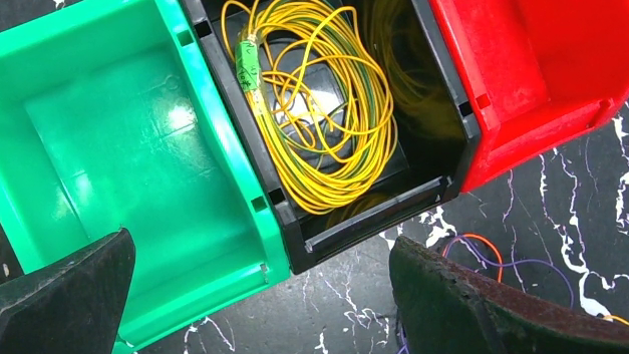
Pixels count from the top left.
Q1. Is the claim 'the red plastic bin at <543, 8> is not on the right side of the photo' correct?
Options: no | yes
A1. no

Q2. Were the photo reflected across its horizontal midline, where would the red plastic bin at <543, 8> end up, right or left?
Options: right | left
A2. right

